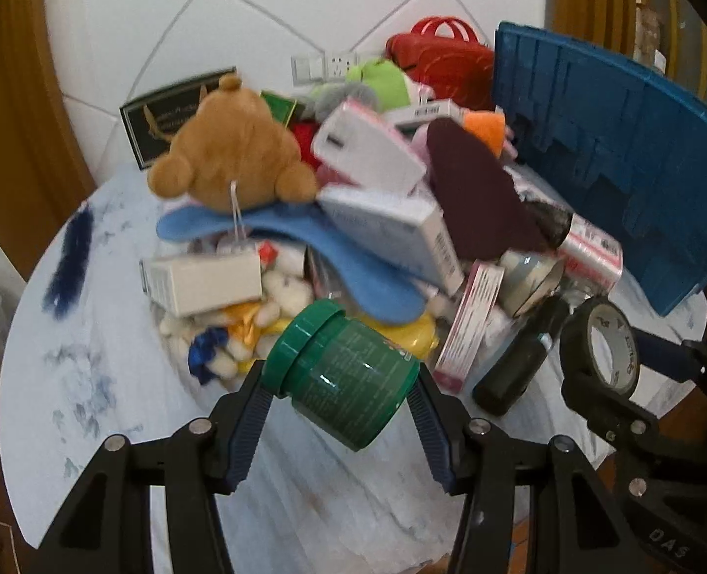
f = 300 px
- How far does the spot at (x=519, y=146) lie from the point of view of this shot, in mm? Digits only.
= 369
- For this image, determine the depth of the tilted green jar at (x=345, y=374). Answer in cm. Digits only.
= 9.7
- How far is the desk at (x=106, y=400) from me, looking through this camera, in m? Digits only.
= 0.231
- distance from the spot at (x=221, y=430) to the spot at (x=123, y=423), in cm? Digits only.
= 25.9
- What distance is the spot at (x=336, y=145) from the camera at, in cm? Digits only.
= 19.7
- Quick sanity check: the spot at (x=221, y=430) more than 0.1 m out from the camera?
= nope
